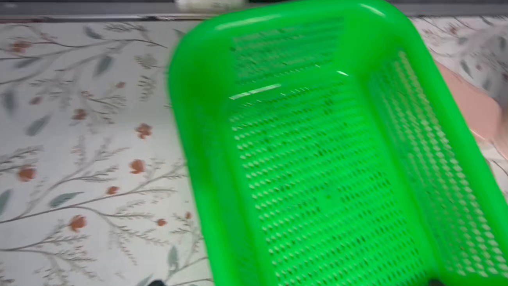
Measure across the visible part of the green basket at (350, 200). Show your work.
Physical size ≈ 26.3 cm
Opposite edges: (204, 235), (487, 167)
Size in the image = sqrt((487 - 204)^2 + (235 - 167)^2) = 291 px
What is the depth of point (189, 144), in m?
0.21
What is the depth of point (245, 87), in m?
0.33
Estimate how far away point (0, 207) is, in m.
0.26
